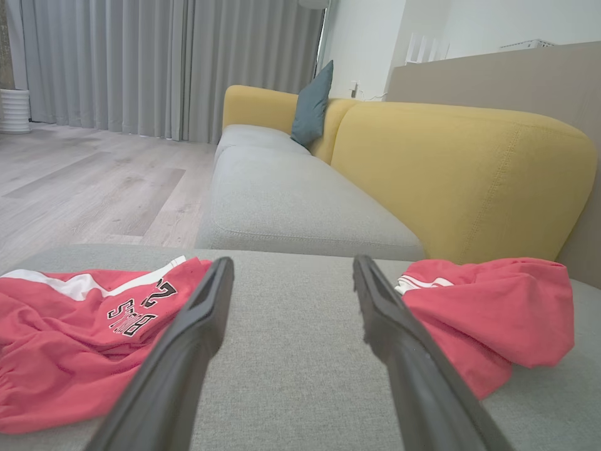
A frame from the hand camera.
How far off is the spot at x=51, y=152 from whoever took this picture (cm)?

about 218.3 cm

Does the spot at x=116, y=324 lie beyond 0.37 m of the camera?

no

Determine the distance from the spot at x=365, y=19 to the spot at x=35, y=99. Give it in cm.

about 337.1 cm

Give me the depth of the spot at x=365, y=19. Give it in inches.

about 88.8 in

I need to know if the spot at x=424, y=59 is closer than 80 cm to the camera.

no

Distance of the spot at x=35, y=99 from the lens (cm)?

about 310.0 cm

